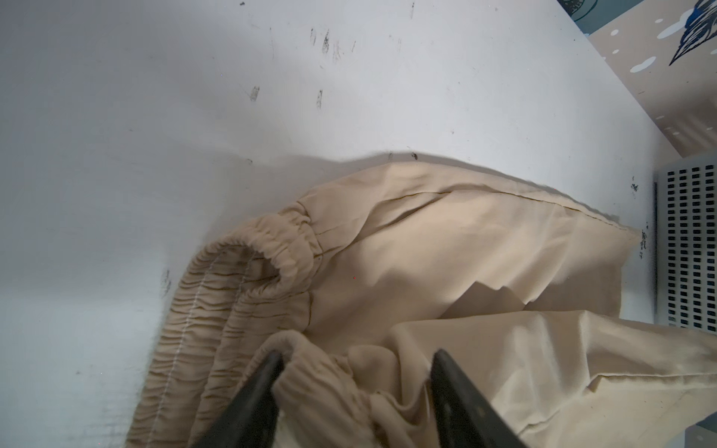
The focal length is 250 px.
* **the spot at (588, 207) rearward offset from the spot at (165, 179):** 20.9 cm
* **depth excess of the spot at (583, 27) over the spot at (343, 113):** 18.0 cm
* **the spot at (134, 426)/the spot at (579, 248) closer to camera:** the spot at (134, 426)
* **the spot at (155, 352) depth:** 12.3 cm
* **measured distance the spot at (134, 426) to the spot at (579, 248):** 42.7 cm
